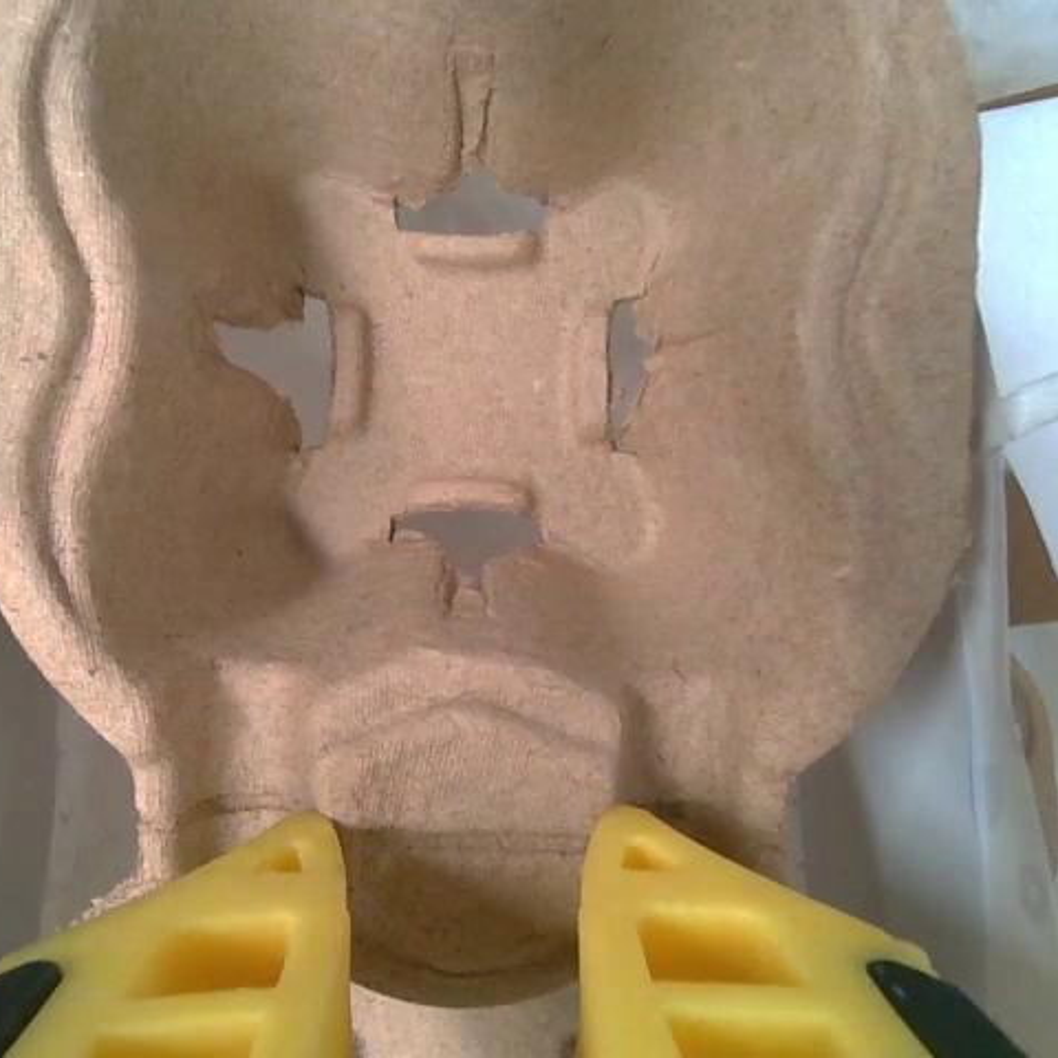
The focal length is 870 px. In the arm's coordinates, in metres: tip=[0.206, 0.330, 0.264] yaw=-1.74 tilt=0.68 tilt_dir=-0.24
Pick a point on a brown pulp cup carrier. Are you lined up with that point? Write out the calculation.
Brown pulp cup carrier: pixel (752, 175)
Where the gripper would land if lowered straight down: (467, 865)
Error right in the picture: about 0.033 m
Error up in the picture: about 0.077 m
Picture right, in the arm's axes = (cos(yaw), sin(yaw)) = (cos(-1.74), sin(-1.74)) = (-0.168, -0.986)
Picture up, in the arm's axes = (-sin(yaw), cos(yaw)) = (0.986, -0.168)
Move = error right * picture right + error up * picture up = 0.033 * (-0.168, -0.986) + 0.077 * (0.986, -0.168) = (0.070, -0.045) m
Goal = tip + move = (0.206, 0.330) + (0.070, -0.045) = (0.276, 0.285) m
Length of the move = sqrt(0.070^2 + (-0.045)^2) = 0.083 m
Lined up (within 0.02 m)? 0.083 >= 0.02, so no
